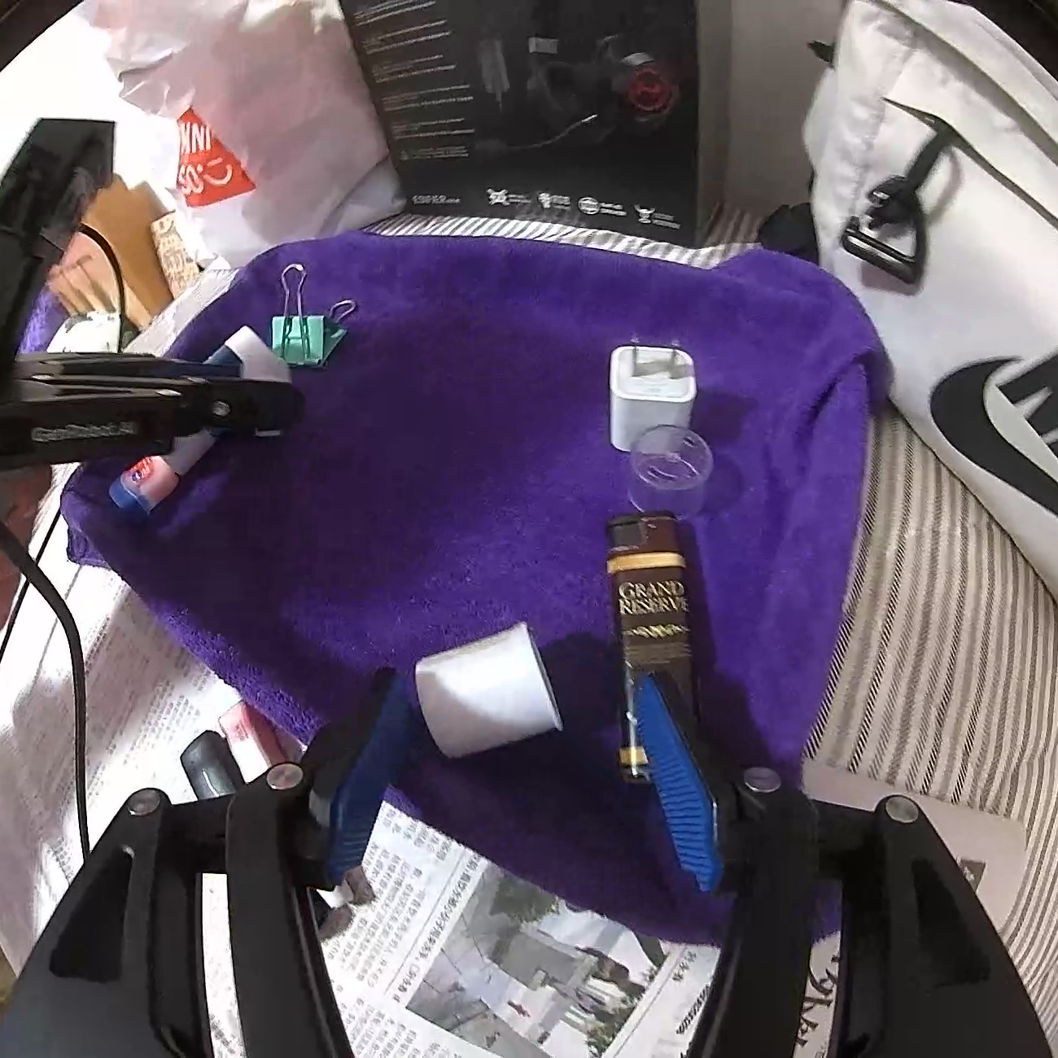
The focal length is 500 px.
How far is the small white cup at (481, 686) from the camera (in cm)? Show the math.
True span ≈ 2.7 cm
Opposite edges: (467, 645), (502, 745)
Apparent span = √((502 - 467)² + (745 - 645)²) = 106 px
Depth = focal length · true span / apparent span = 500 · 2.7 / 106 = 12.7 cm
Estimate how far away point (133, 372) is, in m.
0.156
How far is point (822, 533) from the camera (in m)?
0.121
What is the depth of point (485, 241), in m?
0.203
